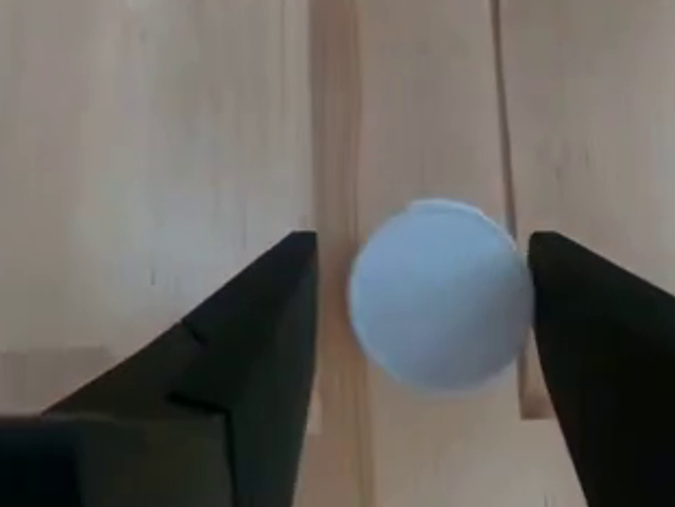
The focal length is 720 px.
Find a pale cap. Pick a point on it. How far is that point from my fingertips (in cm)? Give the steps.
Where the fingertips would meet: pixel (443, 273), depth: about 10.9 cm
Pale cap: pixel (436, 294), depth: about 10.2 cm
Forward = object depth - fingertip depth = 10.2 - 10.9 = -0.7 cm
Right of the fingertips: about -0.2 cm
Down from the fingertips: about 0.2 cm
Distance = sqrt(forward^2 + right^2 + down^2) = sqrt((-0.7)^2 + (-0.2)^2 + 0.2^2) = 0.8 cm
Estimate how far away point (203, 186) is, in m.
0.16
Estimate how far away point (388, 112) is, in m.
0.17
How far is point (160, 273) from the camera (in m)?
0.16
